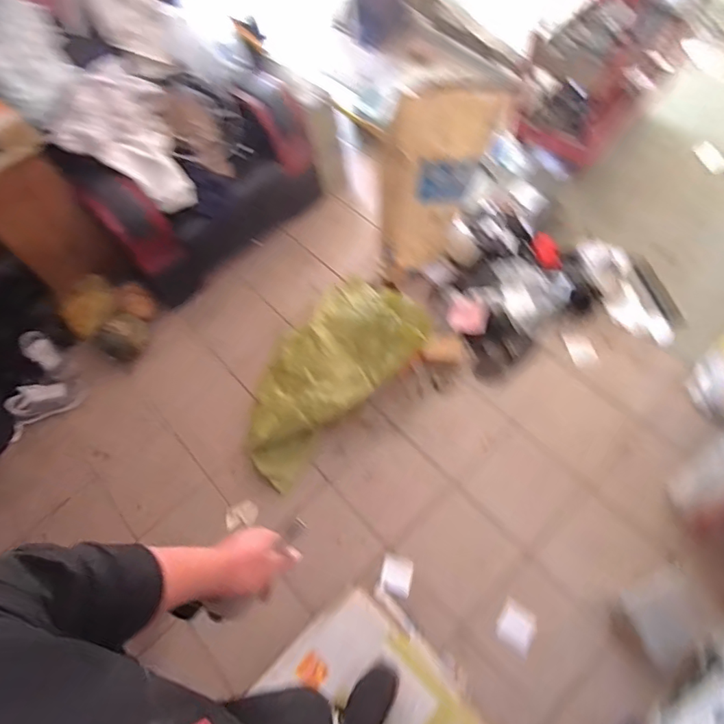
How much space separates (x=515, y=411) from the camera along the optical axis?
176.4 cm

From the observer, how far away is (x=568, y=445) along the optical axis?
65.15 inches

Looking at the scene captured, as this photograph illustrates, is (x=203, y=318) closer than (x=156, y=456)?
No

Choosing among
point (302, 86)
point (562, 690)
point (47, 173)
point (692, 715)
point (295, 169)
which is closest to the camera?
point (692, 715)

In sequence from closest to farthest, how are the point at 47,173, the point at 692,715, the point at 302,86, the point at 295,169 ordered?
the point at 692,715
the point at 47,173
the point at 302,86
the point at 295,169

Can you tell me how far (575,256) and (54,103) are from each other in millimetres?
1999

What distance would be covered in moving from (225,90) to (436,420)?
5.010 ft

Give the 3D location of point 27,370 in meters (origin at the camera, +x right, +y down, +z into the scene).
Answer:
(-1.279, 0.033, 1.901)

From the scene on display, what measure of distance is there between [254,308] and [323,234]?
0.475 meters

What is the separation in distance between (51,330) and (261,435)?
1020 mm

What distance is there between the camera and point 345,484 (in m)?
1.714

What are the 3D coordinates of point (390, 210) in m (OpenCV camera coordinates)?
(0.106, -0.568, 1.863)

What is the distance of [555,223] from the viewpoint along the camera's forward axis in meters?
2.282

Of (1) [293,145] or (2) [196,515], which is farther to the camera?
(1) [293,145]

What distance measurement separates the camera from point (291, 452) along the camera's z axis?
66.93 inches

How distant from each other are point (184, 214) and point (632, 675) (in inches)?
81.13

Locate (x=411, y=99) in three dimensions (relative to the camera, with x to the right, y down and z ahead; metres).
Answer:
(0.157, -0.826, 1.568)

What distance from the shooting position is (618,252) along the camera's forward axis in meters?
1.988

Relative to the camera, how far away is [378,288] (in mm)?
1765

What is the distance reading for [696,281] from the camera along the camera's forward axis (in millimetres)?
2072

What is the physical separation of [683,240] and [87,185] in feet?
7.733

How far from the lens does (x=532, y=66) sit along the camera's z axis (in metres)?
2.042

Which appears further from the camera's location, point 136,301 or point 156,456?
point 136,301
